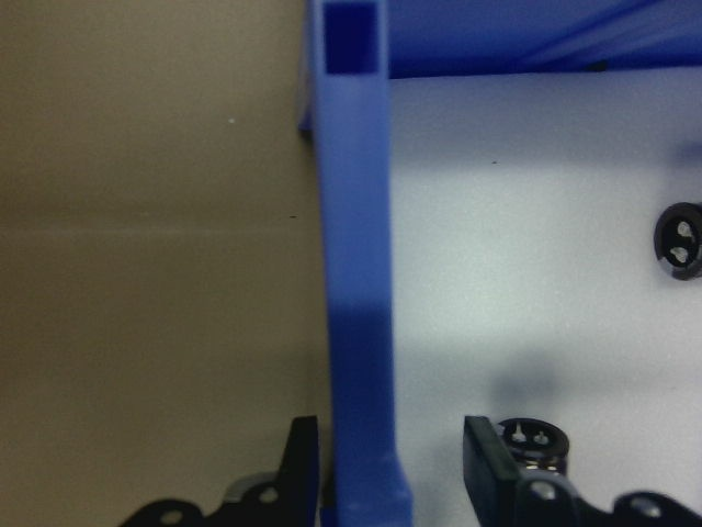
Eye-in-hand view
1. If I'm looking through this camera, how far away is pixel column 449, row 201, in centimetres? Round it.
20 cm
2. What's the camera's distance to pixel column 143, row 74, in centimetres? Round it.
20 cm
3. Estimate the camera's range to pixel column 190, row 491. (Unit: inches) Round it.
9 in
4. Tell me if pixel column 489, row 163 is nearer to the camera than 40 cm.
yes
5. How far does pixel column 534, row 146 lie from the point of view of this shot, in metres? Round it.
0.20 m
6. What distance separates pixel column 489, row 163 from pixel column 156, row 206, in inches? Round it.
5 in
